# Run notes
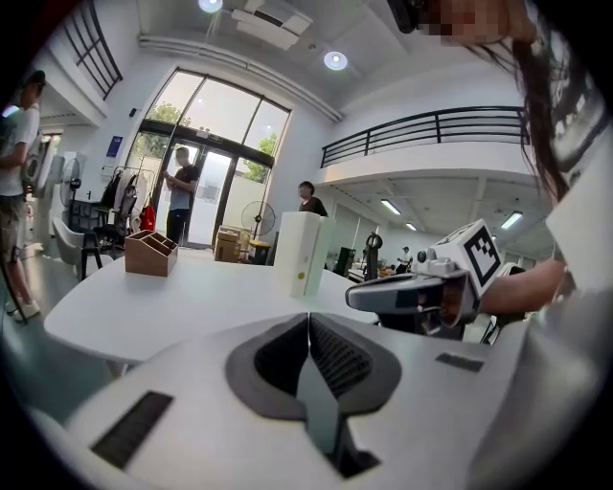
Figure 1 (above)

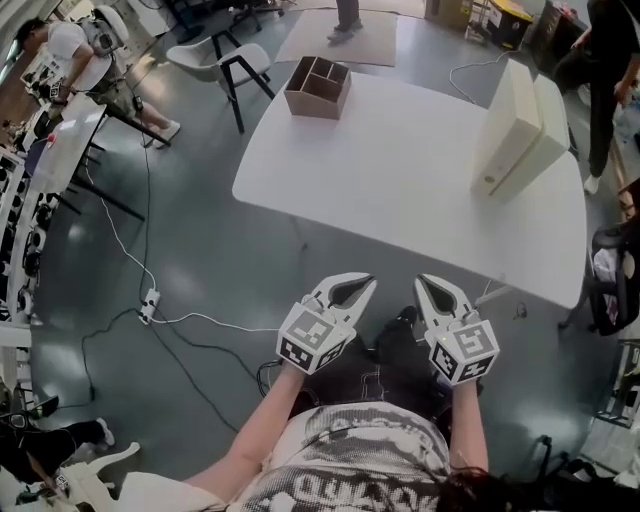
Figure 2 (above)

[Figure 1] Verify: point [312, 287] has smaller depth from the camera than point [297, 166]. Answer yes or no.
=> Yes
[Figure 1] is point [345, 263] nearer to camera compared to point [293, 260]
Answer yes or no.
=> No
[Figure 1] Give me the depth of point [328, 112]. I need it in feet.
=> 11.4 feet
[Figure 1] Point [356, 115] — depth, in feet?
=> 10.3 feet
